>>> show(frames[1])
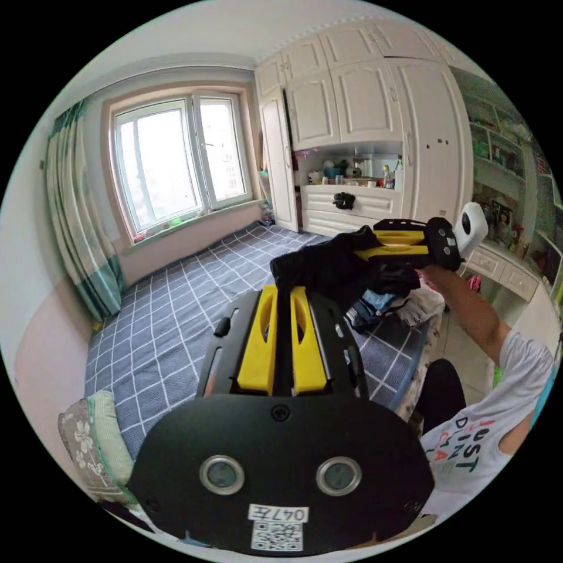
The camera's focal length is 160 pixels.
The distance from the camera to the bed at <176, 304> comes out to 100 centimeters.
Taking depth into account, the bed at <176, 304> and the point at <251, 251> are 85 centimeters apart.
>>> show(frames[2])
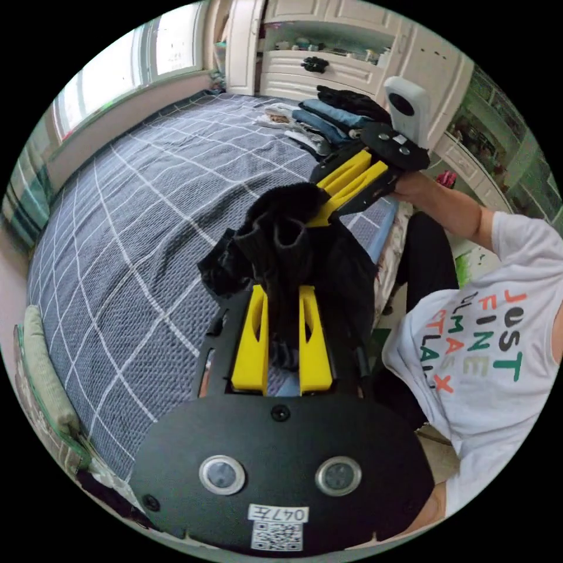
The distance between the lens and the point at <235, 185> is 40 centimeters.
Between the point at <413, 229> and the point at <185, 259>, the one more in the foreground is the point at <185, 259>.
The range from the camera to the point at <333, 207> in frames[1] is 132 centimeters.
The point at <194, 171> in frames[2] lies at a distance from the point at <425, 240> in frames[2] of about 80 centimeters.
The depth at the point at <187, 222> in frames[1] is 140 centimeters.
